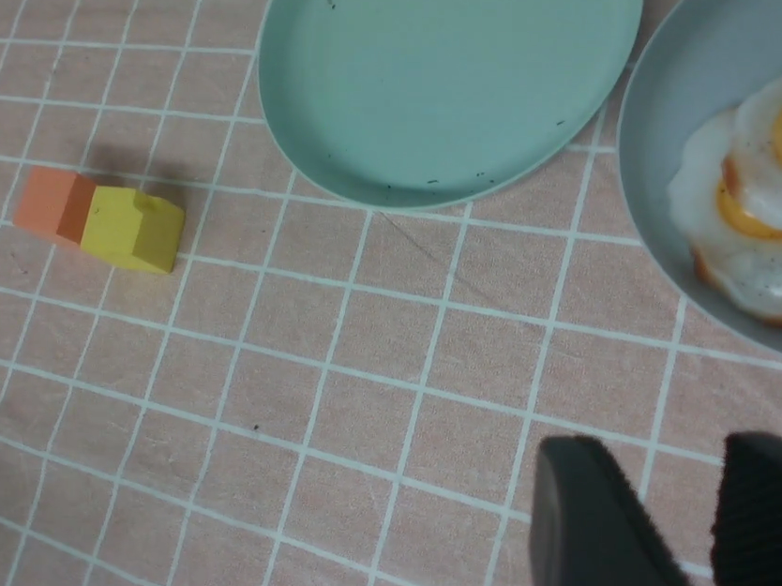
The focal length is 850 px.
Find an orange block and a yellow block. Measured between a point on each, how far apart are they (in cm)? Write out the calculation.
Orange block: at (58, 193), depth ≈ 45.6 cm
Yellow block: at (137, 221), depth ≈ 43.0 cm
Difference across the image ≈ 5.1 cm
Depth difference = 45.6 − 43.0 = 2.6 cm
Distance = √(difference across the image² + depth difference²) = √(5.1² + 2.6²) = 5.7 cm
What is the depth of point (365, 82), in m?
0.430
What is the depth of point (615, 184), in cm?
36.3
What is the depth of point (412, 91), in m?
0.417
